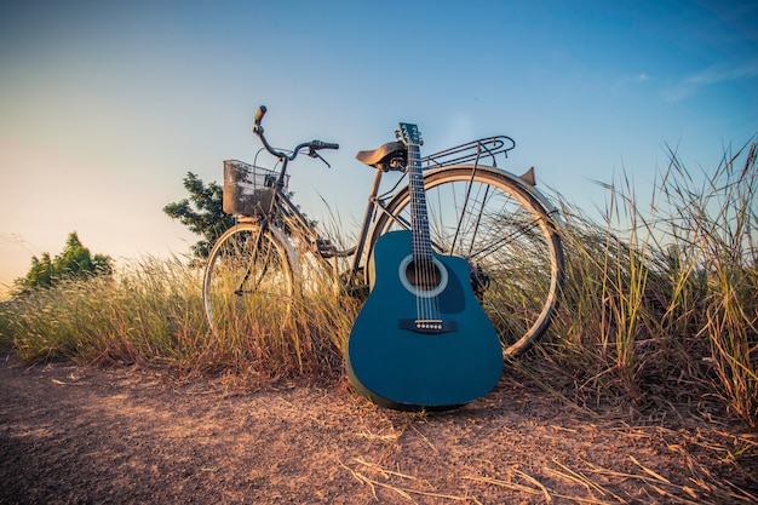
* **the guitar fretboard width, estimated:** 0.2 ft
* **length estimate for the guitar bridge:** 0.6 ft
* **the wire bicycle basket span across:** 1.2 ft
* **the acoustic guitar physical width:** 1.4 ft
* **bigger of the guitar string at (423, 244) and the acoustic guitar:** the acoustic guitar
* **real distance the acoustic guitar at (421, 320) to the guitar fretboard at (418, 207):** 1.7 ft
